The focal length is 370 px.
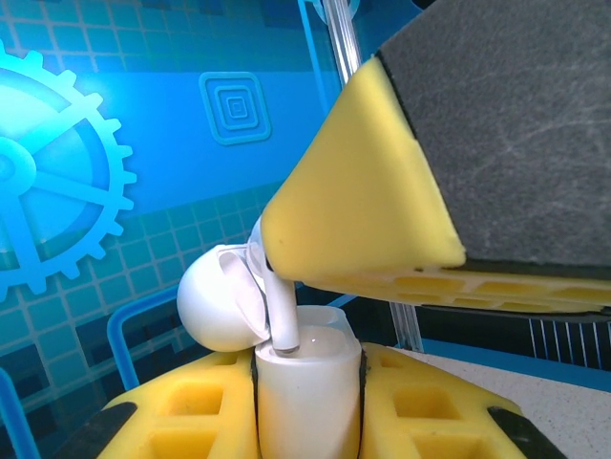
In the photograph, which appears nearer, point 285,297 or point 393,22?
point 285,297

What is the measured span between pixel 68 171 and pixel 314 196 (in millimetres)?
486

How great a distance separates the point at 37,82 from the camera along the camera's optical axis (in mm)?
435

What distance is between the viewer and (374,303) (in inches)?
31.27

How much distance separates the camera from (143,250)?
49.9 cm

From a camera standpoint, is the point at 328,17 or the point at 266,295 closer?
the point at 266,295

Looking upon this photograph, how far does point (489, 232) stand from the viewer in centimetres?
4.4

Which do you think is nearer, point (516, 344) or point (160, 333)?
point (160, 333)

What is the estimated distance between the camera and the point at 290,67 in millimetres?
687

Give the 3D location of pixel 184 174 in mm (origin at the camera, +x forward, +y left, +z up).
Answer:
(544, 177, 80)

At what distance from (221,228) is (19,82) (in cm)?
30.1

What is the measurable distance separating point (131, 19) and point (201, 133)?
0.578 ft

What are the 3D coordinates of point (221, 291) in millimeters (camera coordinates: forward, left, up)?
(68, 15, -11)

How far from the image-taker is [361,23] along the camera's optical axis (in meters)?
0.73

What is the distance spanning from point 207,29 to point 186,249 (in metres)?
0.35

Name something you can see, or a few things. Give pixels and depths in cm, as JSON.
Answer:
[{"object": "charging case", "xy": [307, 406], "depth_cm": 6.5}]

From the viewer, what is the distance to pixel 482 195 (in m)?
0.04

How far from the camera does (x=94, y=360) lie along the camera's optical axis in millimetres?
451
